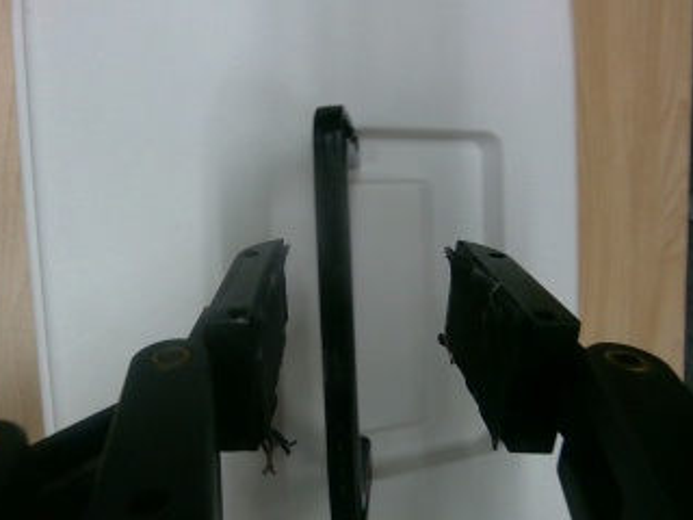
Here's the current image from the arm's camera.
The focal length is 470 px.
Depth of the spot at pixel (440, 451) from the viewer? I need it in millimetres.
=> Its depth is about 162 mm.
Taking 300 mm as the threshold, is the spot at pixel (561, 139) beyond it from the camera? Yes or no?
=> no
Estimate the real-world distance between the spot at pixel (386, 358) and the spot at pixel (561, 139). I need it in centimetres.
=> I'd say 10.2 cm.
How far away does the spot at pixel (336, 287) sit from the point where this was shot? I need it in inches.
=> It's about 3.5 in away.
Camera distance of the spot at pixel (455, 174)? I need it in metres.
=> 0.163 m from the camera.
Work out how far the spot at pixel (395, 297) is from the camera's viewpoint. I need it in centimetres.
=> 15.4 cm, roughly.
